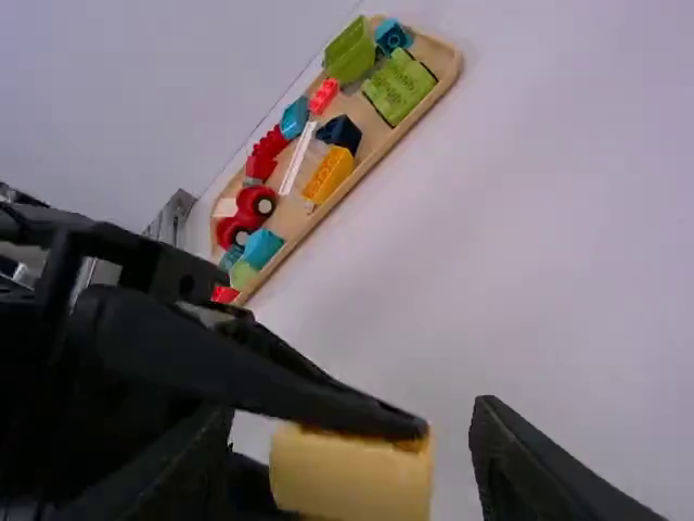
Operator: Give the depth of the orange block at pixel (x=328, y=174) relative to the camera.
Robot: 426 mm
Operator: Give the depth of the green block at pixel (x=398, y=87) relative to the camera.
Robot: 416 mm
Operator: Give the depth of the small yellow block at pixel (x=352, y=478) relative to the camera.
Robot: 82 mm
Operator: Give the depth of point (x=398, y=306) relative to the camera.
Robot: 315 mm
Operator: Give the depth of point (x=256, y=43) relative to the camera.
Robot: 668 mm
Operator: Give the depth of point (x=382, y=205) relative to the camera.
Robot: 387 mm
